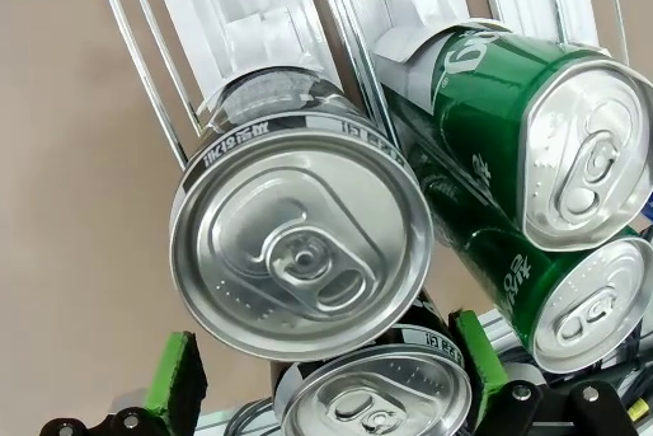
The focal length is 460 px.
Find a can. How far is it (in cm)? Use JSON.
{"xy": [302, 238], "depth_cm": 9.0}
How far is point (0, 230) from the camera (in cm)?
22.1
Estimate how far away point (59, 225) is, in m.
0.23
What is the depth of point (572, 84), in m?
0.09
